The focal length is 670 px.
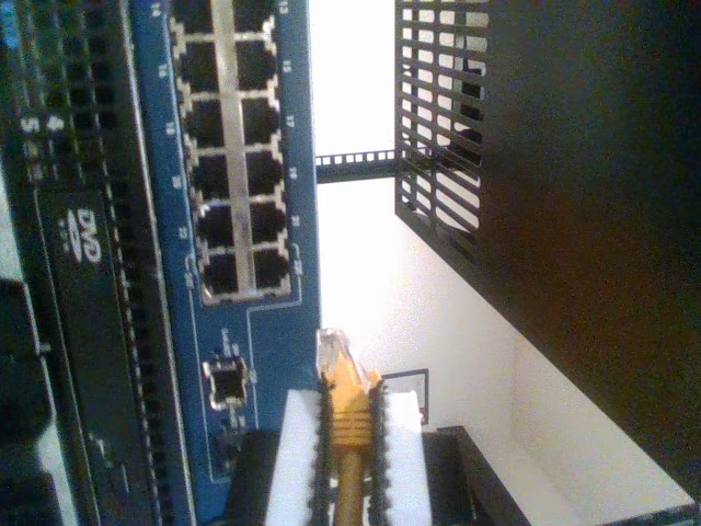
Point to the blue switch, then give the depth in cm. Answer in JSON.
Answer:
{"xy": [264, 330], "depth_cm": 19.9}

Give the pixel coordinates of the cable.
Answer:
(348, 439)

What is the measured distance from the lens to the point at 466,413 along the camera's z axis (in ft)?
15.346

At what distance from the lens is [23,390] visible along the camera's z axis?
0.174 meters

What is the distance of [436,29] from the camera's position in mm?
501

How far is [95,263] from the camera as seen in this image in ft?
0.552

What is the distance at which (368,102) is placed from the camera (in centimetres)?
212.2

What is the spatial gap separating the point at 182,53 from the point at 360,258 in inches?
132.05

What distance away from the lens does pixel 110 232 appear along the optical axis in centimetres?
16.7

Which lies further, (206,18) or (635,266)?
(635,266)

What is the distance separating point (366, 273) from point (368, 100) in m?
1.612

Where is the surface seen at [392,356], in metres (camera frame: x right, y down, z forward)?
(0.216, 0.611, 4.245)

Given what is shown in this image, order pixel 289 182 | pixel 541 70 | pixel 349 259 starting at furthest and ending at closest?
pixel 349 259
pixel 541 70
pixel 289 182

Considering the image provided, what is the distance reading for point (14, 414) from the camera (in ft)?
0.576

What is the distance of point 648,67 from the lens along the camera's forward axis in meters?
0.274

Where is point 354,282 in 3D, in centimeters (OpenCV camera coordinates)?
(-2.4, 11.6, 361.1)

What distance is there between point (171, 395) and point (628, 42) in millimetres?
233

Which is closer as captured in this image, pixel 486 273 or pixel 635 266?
pixel 635 266
